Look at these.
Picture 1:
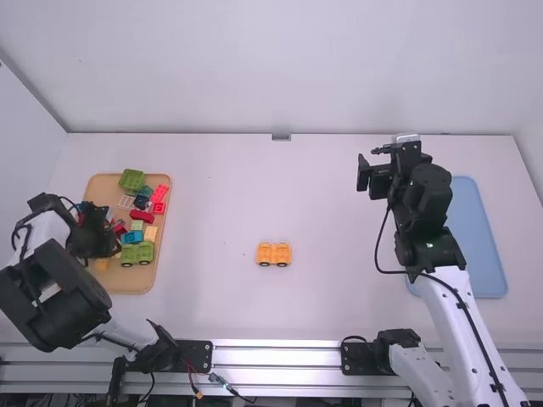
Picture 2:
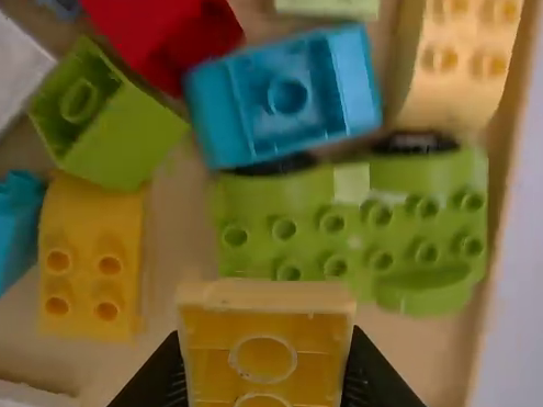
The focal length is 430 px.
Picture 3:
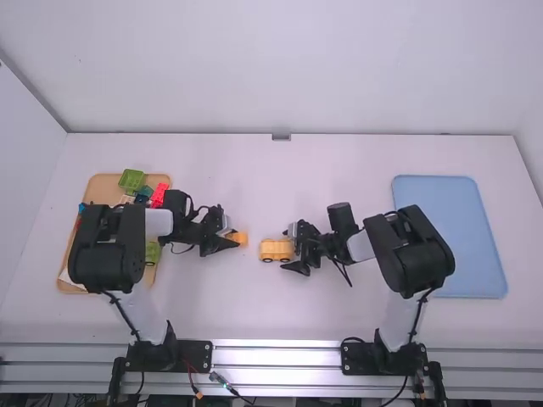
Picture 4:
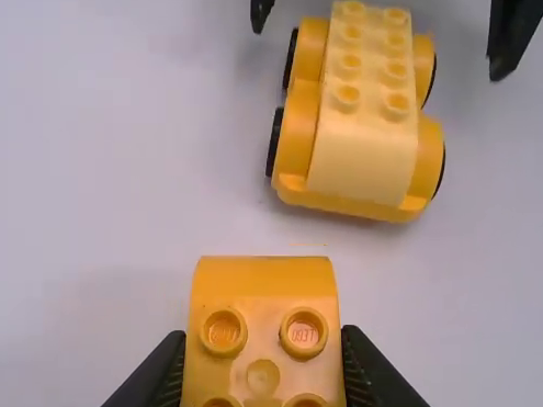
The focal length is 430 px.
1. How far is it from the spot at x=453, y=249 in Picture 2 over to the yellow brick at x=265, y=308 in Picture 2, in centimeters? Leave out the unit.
10.1
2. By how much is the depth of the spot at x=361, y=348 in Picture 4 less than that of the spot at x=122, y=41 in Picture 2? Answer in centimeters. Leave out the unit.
3.6
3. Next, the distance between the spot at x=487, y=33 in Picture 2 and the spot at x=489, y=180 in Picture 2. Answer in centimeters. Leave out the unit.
5.6
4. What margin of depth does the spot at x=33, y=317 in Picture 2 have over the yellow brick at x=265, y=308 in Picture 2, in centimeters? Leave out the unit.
9.1
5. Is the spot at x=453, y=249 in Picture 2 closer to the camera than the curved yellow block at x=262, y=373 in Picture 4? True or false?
false
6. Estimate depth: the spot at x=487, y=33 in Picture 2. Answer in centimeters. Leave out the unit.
13.5
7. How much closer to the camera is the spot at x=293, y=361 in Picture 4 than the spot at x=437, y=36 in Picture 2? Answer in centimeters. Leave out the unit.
4.9
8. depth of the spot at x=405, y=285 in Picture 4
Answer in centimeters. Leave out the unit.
15.1
